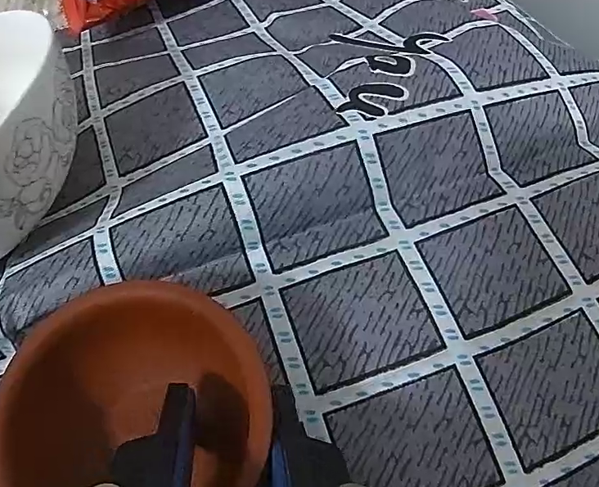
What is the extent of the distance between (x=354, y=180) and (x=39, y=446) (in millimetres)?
118

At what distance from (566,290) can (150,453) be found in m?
0.120

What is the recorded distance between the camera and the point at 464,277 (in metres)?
0.142

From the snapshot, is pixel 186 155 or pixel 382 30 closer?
pixel 186 155

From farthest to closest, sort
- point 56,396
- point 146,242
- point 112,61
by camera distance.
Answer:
point 112,61, point 146,242, point 56,396

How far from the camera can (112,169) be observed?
185 millimetres

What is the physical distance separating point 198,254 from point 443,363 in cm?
7.8

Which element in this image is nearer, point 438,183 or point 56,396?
point 56,396

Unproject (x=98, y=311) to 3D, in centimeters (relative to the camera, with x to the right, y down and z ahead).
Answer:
(-5.0, 1.7, 11.8)

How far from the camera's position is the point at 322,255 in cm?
15.1

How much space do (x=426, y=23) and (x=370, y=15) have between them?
0.106 ft

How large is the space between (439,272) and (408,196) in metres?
0.029

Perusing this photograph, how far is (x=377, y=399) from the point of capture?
12.5 centimetres

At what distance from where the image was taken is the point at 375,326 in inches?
5.37

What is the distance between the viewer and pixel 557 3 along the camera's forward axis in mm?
336

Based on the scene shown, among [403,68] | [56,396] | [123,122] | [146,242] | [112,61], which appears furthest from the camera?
[112,61]

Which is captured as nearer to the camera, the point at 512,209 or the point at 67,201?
the point at 512,209

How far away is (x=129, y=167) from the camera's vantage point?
0.605 feet

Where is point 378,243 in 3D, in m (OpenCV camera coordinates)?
(0.024, 0.000, 0.151)

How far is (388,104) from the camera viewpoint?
16.0cm

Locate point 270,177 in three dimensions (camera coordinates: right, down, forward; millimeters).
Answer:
(-8, -20, 150)

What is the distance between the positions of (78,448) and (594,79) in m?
0.222

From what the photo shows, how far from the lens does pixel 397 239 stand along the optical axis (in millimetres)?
152
